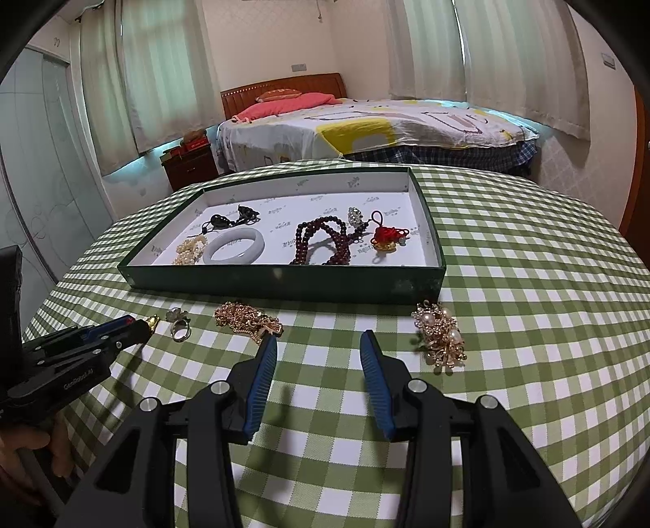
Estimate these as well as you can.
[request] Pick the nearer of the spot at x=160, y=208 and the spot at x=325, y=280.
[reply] The spot at x=325, y=280
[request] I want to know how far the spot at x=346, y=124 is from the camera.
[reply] 20.5 in
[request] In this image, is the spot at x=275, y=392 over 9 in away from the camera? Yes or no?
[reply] No
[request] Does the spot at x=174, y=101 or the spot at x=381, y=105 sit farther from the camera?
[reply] The spot at x=174, y=101
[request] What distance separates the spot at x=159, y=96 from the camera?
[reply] 58.3 in
